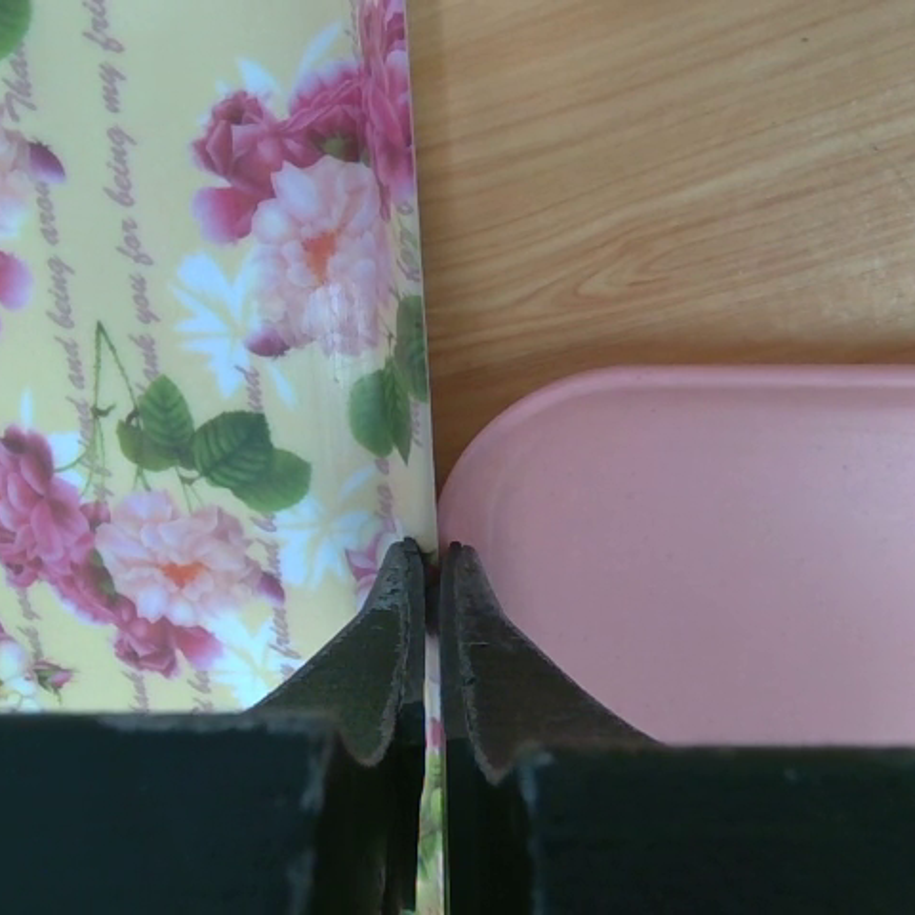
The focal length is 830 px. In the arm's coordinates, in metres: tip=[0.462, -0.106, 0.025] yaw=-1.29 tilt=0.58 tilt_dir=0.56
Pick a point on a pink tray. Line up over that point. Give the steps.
Pink tray: pixel (813, 553)
Where the gripper would land: (443, 546)
Error right in the picture ≈ 0.068 m
Error up in the picture ≈ 0.003 m
Picture right, in the arm's axes = (cos(yaw), sin(yaw)) = (cos(-1.29), sin(-1.29)) = (0.277, -0.961)
Picture up, in the arm's axes = (-sin(yaw), cos(yaw)) = (0.961, 0.277)
Move = error right × picture right + error up × picture up = 0.068 × (0.277, -0.961) + 0.003 × (0.961, 0.277) = (0.022, -0.065) m
Target = tip + move = (0.462, -0.106) + (0.022, -0.065) = (0.484, -0.171) m
Distance to move = √(0.022² + (-0.065)²) = 0.069 m
Lined up before moving (within 0.02 m)? 0.069 ≥ 0.02, so no
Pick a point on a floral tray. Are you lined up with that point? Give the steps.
Floral tray: pixel (50, 494)
Where the gripper would land: (443, 546)
Error right in the picture ≈ -0.078 m
Error up in the picture ≈ 0.006 m
Picture right, in the arm's axes = (cos(yaw), sin(yaw)) = (cos(-1.29), sin(-1.29)) = (0.277, -0.961)
Picture up, in the arm's axes = (-sin(yaw), cos(yaw)) = (0.961, 0.277)
Move = error right × picture right + error up × picture up = -0.078 × (0.277, -0.961) + 0.006 × (0.961, 0.277) = (-0.016, 0.077) m
Target = tip + move = (0.462, -0.106) + (-0.016, 0.077) = (0.446, -0.029) m
Distance to move = √((-0.016)² + 0.077²) = 0.079 m
Lined up (within 0.02 m)? 0.079 ≥ 0.02, so no
